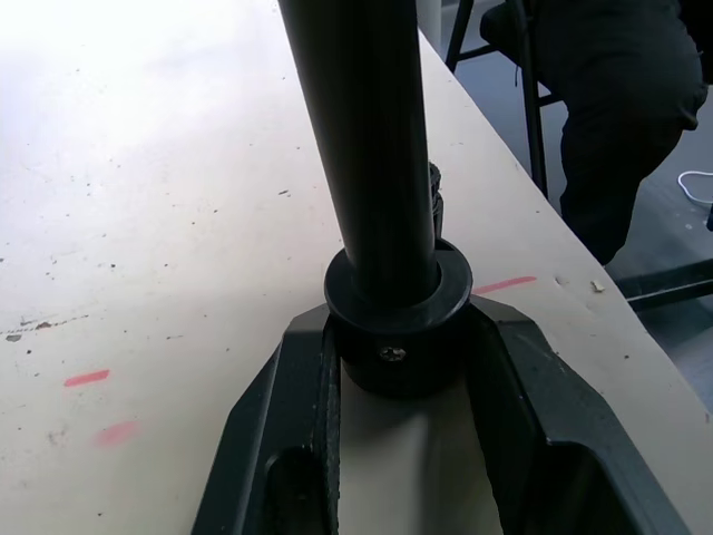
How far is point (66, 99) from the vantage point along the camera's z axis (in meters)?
0.211

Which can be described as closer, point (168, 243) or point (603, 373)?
point (603, 373)

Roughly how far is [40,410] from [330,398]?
0.078m

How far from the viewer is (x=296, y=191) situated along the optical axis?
142 millimetres

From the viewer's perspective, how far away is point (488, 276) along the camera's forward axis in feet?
0.366

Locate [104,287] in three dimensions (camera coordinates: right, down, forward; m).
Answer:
(-0.072, 0.005, 0.126)

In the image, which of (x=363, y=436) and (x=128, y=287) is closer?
(x=363, y=436)

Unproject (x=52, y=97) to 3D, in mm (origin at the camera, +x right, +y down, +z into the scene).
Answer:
(-149, -84, 215)

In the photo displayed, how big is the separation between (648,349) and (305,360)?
75 millimetres

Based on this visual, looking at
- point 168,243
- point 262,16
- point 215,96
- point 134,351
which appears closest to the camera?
point 134,351

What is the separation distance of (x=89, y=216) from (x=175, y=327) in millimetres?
66

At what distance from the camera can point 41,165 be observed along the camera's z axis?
17.5cm

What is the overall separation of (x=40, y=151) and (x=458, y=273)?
7.41 inches

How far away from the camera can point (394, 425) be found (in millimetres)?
90

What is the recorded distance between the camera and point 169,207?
0.478 ft

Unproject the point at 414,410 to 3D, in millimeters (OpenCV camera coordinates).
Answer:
(12, 30, 92)

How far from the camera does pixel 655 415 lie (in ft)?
0.276

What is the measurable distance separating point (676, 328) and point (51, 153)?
922 mm

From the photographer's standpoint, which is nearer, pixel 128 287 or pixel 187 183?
pixel 128 287

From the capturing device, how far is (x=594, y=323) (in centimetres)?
9.9

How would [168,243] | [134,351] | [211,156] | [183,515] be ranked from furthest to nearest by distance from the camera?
1. [211,156]
2. [168,243]
3. [134,351]
4. [183,515]

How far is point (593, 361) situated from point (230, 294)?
0.291ft

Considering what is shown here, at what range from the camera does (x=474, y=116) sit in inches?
6.29
